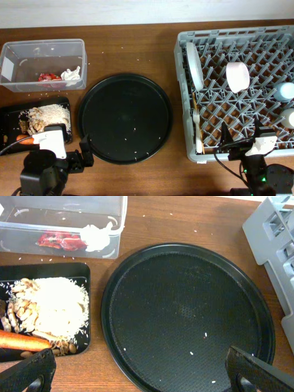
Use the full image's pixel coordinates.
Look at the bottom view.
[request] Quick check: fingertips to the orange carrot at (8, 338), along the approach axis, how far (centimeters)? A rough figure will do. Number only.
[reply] 16
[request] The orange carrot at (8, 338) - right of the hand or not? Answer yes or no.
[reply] No
